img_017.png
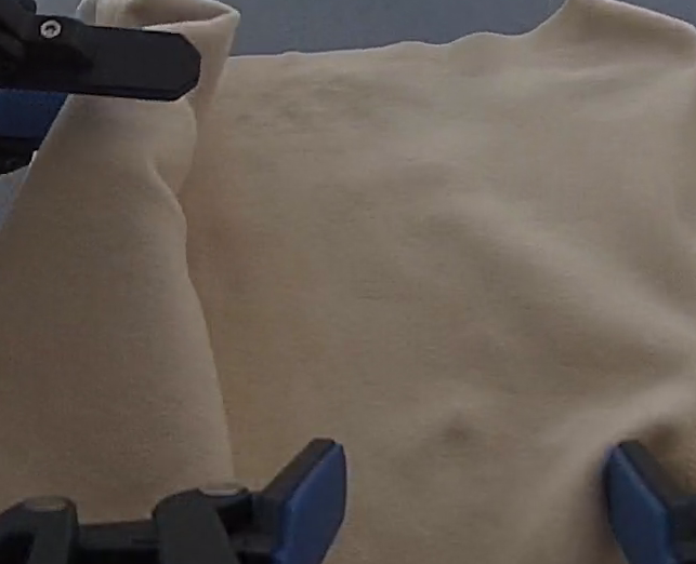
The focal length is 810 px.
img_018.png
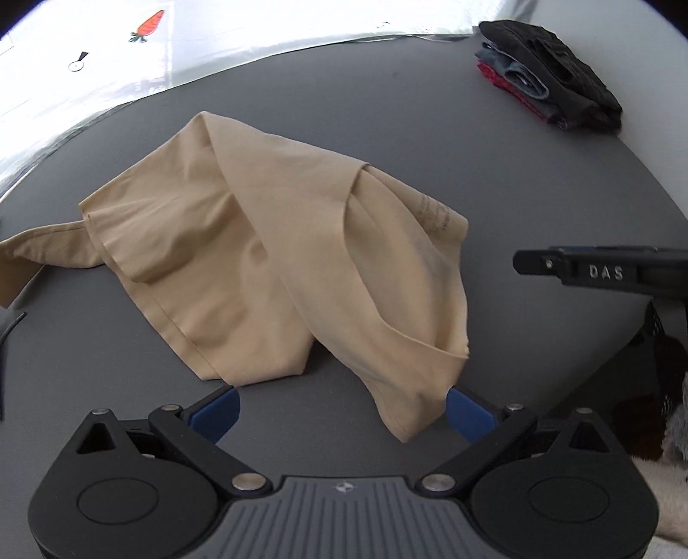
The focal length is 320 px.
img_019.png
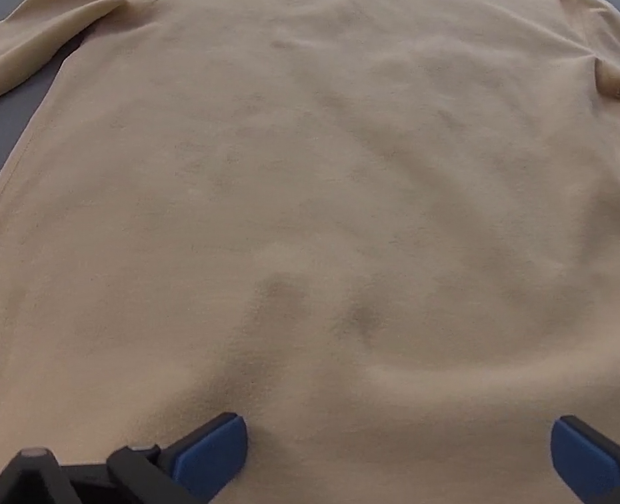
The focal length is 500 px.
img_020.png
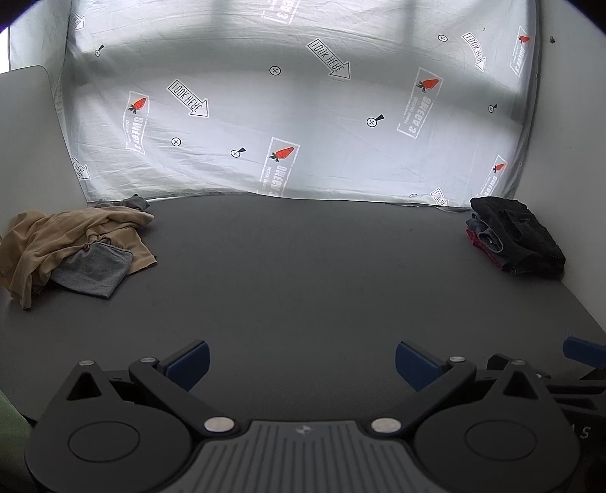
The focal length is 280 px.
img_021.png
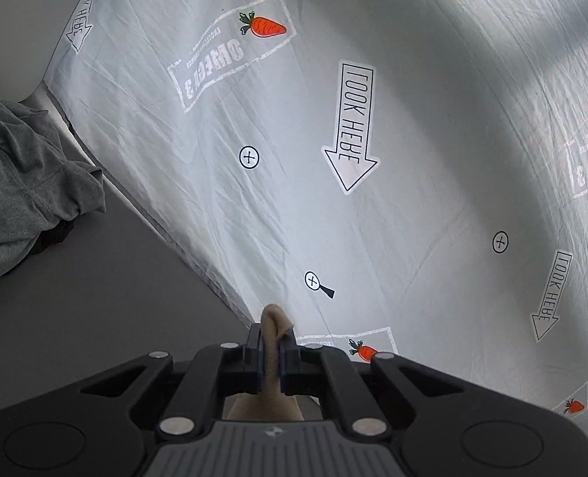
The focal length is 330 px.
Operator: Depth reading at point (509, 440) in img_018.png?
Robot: It's 7.4cm away.
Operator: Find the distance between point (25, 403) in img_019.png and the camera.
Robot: Its depth is about 15.8cm.
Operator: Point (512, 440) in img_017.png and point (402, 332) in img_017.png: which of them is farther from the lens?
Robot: Farther: point (402, 332) in img_017.png
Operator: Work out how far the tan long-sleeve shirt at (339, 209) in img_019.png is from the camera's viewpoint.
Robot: Approximately 21.0cm.
